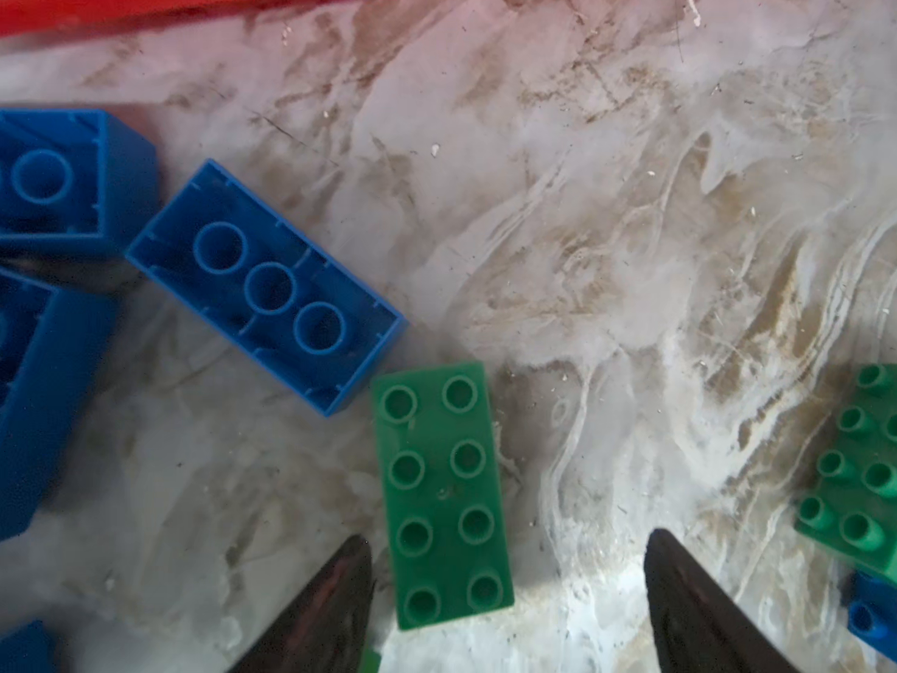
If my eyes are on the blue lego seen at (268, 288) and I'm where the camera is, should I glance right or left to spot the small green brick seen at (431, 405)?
Right.

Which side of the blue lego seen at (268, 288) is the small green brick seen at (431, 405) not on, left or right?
Left.

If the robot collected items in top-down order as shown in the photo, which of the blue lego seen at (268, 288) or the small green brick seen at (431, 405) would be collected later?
The small green brick.

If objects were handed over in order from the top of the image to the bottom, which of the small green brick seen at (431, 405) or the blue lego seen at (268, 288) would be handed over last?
The small green brick.

